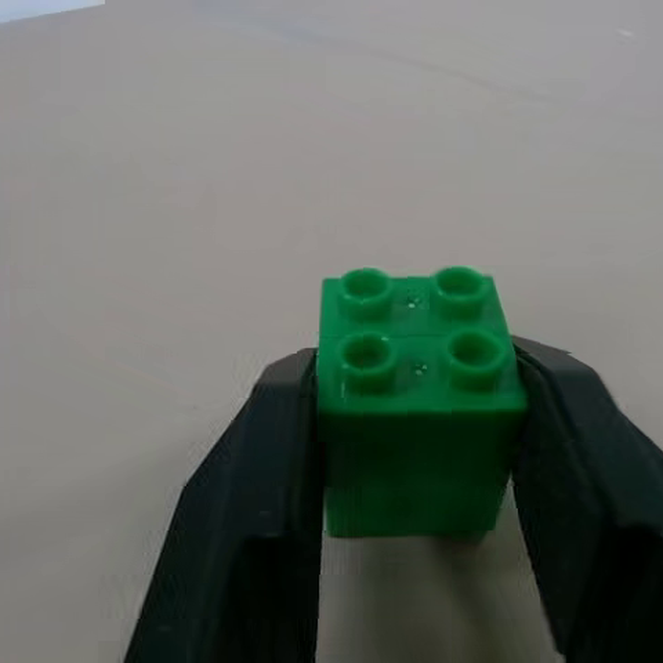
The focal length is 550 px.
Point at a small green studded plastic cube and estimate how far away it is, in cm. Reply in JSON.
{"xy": [419, 401], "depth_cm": 7.6}
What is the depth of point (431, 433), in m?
0.08
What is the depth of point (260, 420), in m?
0.07
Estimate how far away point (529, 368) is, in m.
0.08
